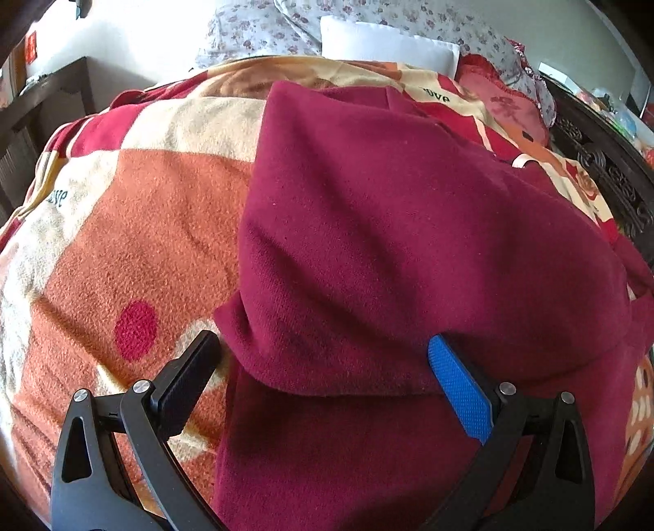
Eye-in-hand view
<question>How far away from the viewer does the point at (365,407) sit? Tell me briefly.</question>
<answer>It's 9.2 cm away.</answer>
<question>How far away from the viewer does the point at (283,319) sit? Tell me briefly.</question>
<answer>It's 9.1 cm away.</answer>
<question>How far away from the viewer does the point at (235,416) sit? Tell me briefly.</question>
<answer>It's 8.3 cm away.</answer>
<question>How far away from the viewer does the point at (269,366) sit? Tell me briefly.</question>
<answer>It's 8.6 cm away.</answer>
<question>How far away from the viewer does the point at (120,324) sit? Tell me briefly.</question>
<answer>It's 10.0 cm away.</answer>
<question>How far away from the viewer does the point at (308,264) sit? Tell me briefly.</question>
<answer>It's 10.1 cm away.</answer>
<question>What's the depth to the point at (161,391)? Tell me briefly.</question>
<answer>Maybe 6.2 cm.</answer>
